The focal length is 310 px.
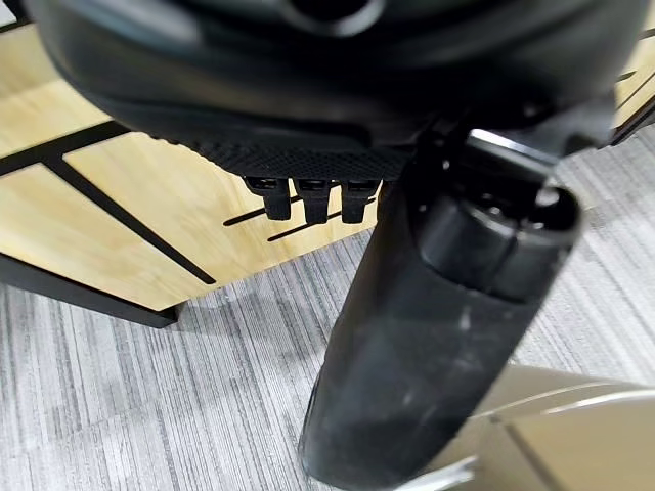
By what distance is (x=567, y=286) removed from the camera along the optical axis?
0.678 meters

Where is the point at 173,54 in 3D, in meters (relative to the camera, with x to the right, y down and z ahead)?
(-0.023, -0.028, 0.042)

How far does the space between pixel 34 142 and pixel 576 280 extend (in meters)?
0.879

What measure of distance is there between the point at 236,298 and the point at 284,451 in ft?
1.063

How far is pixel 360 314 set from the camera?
6.9cm

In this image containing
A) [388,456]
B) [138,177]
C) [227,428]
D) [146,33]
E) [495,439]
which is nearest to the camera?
[146,33]

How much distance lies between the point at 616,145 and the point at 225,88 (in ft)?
3.645

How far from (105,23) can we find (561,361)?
0.785 metres

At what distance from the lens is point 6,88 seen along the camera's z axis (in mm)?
178

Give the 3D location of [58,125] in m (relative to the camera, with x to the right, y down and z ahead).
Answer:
(-0.197, -0.094, 0.215)

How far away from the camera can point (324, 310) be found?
68.6 cm

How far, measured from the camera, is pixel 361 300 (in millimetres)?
69

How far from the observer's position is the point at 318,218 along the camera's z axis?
164 mm

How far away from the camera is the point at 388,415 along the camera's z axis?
7.4 centimetres

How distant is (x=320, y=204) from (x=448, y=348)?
0.100 meters

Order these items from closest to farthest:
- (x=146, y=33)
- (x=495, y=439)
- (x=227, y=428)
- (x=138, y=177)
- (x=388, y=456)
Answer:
(x=146, y=33), (x=388, y=456), (x=495, y=439), (x=138, y=177), (x=227, y=428)

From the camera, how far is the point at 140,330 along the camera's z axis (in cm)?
67.7

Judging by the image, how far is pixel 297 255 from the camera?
0.647 meters

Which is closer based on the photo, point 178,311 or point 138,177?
point 138,177

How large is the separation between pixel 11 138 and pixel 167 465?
615mm

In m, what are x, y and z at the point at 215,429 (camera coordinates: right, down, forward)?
(-0.247, 0.332, 0.612)

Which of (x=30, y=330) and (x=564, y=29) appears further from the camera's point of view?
(x=30, y=330)
